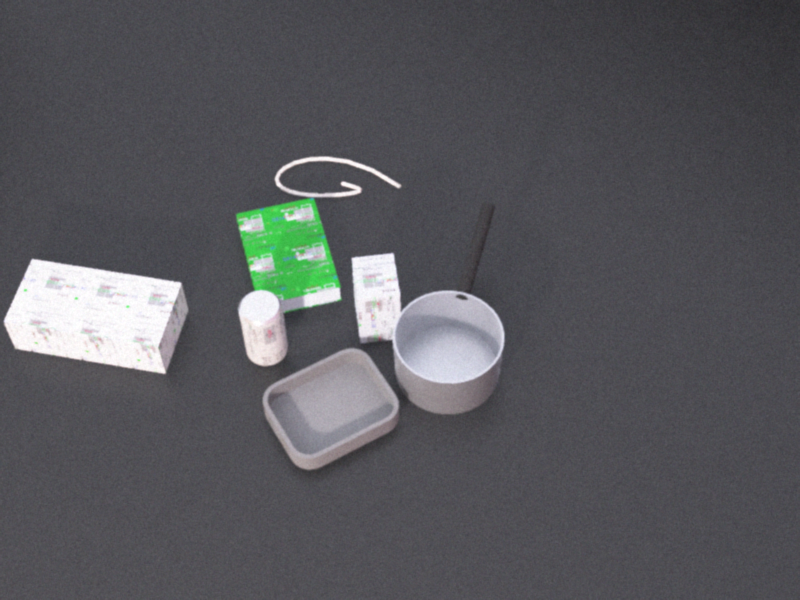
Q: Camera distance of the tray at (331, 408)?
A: ~2.03 meters
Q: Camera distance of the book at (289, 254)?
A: ~2.16 meters
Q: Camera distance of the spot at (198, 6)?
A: ~2.57 meters
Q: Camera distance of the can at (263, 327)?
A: ~1.99 meters
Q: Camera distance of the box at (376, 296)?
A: ~2.00 meters
